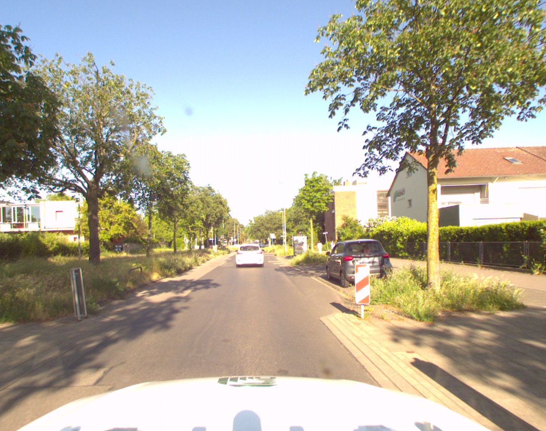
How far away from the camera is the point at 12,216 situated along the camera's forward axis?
45.6 metres

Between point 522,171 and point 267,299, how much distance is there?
27756 millimetres

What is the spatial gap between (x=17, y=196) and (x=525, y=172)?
110ft

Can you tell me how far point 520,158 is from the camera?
105 feet

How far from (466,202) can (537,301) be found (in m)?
24.5

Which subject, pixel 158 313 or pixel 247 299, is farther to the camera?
pixel 247 299

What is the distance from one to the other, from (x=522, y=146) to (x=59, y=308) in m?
39.1

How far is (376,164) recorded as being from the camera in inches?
503

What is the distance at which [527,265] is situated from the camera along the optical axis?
13424 millimetres

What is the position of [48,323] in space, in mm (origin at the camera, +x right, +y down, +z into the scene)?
(-4546, 2147, 6662)

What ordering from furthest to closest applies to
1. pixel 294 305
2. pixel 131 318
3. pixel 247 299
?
pixel 247 299 > pixel 294 305 > pixel 131 318

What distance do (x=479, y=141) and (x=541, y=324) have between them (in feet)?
19.2

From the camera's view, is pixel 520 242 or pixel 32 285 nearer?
pixel 32 285

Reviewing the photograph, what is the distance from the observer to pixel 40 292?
7.81m

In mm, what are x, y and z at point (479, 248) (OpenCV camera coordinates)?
(8934, 1520, 16559)

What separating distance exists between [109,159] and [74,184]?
139 inches

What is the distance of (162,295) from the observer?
10.6 m

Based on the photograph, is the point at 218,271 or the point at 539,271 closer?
the point at 539,271

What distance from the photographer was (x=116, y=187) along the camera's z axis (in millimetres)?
19455

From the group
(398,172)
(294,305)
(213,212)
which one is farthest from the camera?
(213,212)

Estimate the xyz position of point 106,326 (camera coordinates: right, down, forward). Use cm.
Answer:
(-329, 215, 658)

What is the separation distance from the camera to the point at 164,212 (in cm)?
2674

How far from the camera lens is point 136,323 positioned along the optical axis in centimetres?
677
